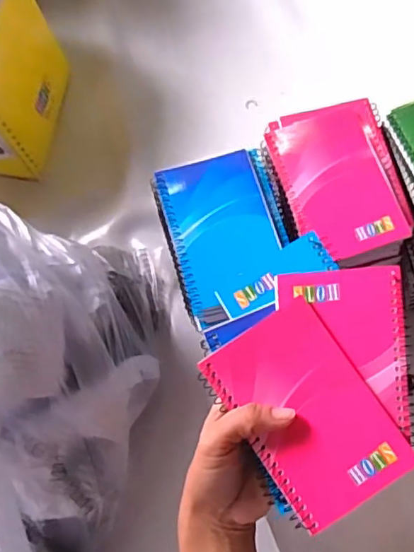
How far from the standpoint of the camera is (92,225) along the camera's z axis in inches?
24.76

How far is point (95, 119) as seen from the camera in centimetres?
66.8

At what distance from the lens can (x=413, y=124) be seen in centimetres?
45.8

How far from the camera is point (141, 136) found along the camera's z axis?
2.150 ft

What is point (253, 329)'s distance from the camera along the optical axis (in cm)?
34.7

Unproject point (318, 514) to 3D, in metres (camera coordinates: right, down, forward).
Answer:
(0.067, 0.146, 0.290)

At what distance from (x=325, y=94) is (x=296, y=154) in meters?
0.256

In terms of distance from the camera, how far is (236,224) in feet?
1.493

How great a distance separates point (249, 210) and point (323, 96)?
0.957 ft

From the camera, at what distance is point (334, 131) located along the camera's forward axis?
46.9 centimetres

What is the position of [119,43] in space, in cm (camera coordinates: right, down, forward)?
(-9.1, -25.6, 72.1)

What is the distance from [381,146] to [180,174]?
0.170 m

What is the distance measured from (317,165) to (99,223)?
27.2 cm

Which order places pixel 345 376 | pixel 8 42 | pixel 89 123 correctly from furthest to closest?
pixel 89 123
pixel 8 42
pixel 345 376

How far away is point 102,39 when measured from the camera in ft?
2.376

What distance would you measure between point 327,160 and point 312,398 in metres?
0.223

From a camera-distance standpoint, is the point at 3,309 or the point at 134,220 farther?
the point at 134,220

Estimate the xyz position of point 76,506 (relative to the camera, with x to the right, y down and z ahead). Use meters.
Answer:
(-0.106, 0.189, 0.419)

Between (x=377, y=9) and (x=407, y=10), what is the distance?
3.8cm

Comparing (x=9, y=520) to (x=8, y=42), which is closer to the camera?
(x=9, y=520)

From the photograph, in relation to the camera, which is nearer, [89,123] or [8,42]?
[8,42]

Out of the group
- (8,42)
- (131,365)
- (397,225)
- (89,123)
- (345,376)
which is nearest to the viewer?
(345,376)

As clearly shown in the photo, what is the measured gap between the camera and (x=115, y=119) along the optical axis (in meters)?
0.664
